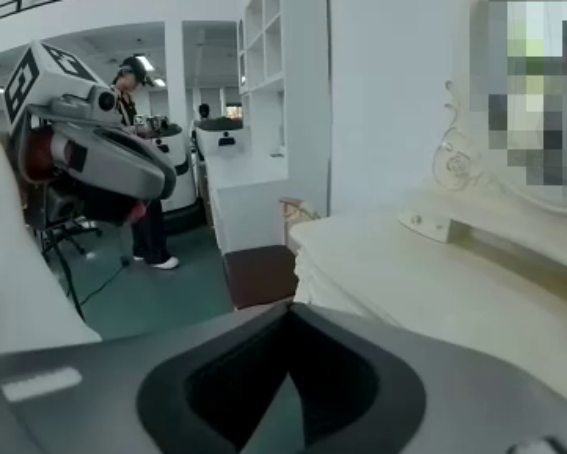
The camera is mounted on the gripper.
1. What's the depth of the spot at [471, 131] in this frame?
around 48.8 centimetres
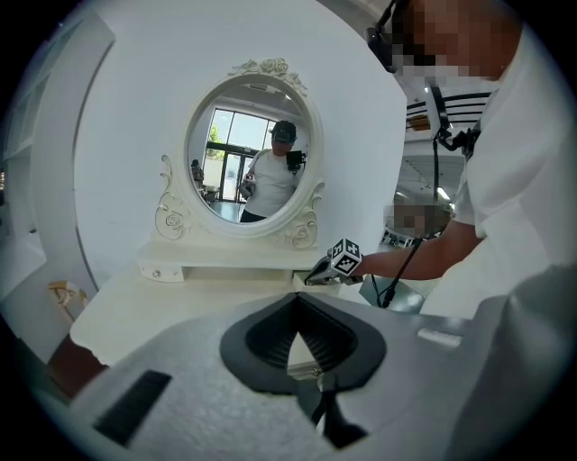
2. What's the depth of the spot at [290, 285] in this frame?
around 52.0 centimetres
